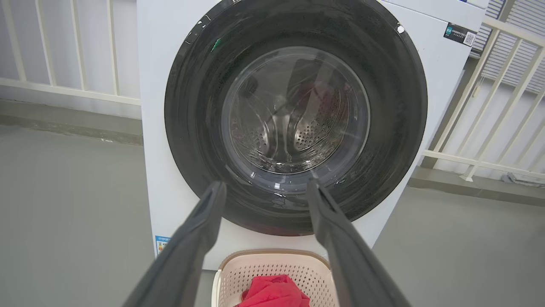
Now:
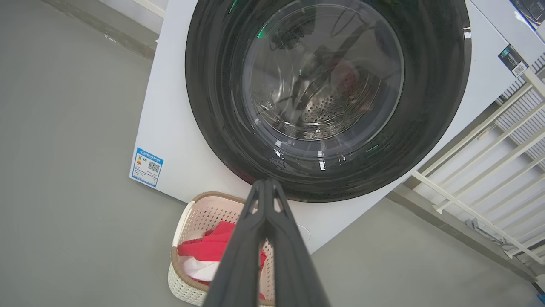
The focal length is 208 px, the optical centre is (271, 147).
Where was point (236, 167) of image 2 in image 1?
[248, 223]
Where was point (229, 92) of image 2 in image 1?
[216, 160]
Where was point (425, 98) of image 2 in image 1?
[392, 99]
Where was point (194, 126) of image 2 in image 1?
[197, 199]
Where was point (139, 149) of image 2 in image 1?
[157, 237]
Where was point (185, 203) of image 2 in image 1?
[213, 272]
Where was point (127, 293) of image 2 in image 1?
out of view
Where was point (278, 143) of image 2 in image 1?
[277, 186]
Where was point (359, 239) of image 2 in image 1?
[400, 240]
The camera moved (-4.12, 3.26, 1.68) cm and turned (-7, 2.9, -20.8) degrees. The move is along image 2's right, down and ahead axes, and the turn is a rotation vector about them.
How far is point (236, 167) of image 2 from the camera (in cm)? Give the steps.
Match in image 1: (248, 223)
Lens distortion: small
Corrected for the turn = (248, 223) rotated by (7, -2.9, 20.8) degrees = (218, 182)
Shift in x = 218 - 236 = -18 px
Pixels from centre = 218 - 271 = -53 px
Depth = (focal length * move right - pixels from centre * move ahead) / shift = (208 * (-4.12) - (-53) * 1.68) / (-18) = (-856.96 - (-89.04)) / (-18) = -767.92 / (-18) = 42.7 cm
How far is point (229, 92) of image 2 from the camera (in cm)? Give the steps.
Match in image 1: (216, 160)
Lens distortion: small
Corrected for the turn = (216, 160) rotated by (7, -2.9, 20.8) degrees = (208, 112)
Shift in x = 208 - 229 = -21 px
Pixels from centre = 208 - 271 = -63 px
Depth = (focal length * move right - pixels from centre * move ahead) / shift = (208 * (-4.12) - (-63) * 1.68) / (-21) = (-856.96 - (-105.84)) / (-21) = -751.12 / (-21) = 35.8 cm
